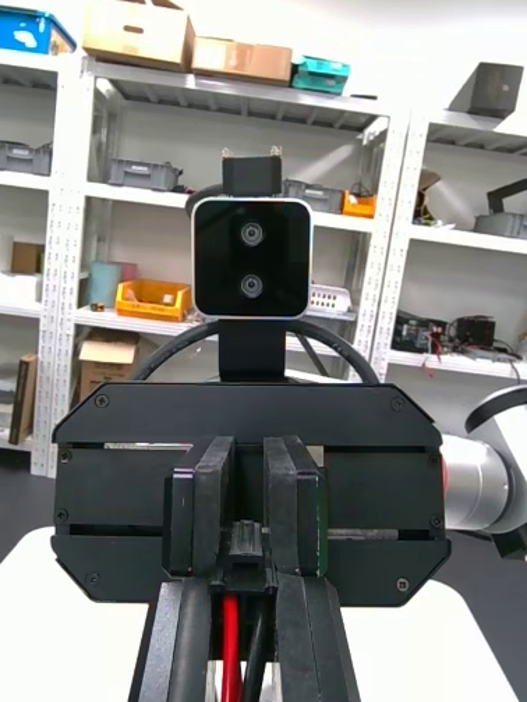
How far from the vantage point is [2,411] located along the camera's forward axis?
2565 millimetres

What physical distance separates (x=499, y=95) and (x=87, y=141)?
1.739 metres

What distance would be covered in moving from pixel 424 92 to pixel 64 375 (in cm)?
222.1

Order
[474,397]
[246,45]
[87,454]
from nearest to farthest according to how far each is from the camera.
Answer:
[87,454]
[246,45]
[474,397]

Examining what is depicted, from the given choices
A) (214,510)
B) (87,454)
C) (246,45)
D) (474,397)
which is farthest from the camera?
(474,397)

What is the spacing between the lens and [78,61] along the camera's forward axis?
88.94 inches

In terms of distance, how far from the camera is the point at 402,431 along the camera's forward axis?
176 mm

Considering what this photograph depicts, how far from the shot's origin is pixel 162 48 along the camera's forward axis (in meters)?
2.145

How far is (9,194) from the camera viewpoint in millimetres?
2732

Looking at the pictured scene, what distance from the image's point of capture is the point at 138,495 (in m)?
0.173

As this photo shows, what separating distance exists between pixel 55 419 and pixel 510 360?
2.182 metres

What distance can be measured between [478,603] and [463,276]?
1.612m

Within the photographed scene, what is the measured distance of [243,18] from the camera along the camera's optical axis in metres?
2.667

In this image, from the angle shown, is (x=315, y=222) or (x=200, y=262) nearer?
(x=200, y=262)

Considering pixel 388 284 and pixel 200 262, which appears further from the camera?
pixel 388 284

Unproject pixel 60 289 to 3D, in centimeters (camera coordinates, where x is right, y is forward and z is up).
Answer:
(-90.0, 241.2, 27.6)

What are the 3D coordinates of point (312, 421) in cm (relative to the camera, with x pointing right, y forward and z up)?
(1.6, 17.7, -2.3)

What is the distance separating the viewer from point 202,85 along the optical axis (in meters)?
2.281

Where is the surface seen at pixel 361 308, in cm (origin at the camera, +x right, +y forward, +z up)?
(44.0, 246.4, 19.2)

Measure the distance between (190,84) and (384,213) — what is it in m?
0.992

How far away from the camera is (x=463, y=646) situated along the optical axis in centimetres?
77.6

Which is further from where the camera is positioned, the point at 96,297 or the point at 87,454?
the point at 96,297

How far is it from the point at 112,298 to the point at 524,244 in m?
1.879
